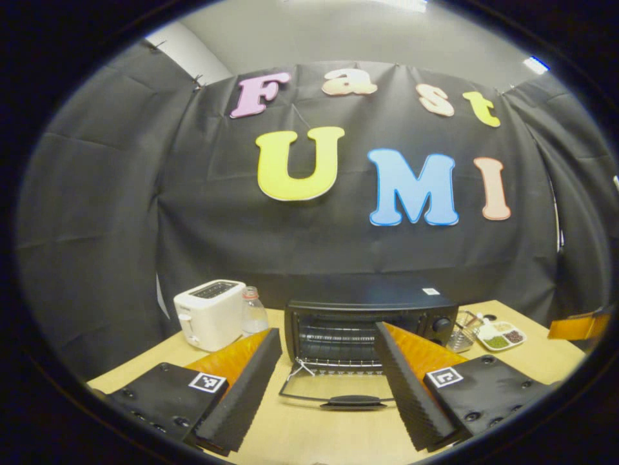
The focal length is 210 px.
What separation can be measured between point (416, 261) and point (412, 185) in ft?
1.05

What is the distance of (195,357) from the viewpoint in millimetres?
385

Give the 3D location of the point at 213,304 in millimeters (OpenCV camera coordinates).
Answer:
(-238, 197, 438)

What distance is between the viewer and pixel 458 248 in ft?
2.09

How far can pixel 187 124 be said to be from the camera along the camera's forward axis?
2.682 ft

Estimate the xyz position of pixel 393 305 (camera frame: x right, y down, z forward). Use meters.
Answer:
(0.162, 0.161, 0.353)

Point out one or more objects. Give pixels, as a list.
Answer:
- electric oven (371, 323)
- desk (307, 433)

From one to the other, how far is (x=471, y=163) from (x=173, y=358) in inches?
50.78

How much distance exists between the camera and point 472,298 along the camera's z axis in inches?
24.60

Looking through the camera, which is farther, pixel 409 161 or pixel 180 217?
pixel 180 217

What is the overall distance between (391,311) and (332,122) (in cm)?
77.9

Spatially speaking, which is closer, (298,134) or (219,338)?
(219,338)

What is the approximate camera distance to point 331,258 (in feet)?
2.37

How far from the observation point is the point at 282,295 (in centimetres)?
75.3

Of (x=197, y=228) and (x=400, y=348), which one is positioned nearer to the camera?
(x=400, y=348)

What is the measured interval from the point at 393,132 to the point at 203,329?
0.97 m

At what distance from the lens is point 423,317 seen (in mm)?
323

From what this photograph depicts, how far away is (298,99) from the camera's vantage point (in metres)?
0.76
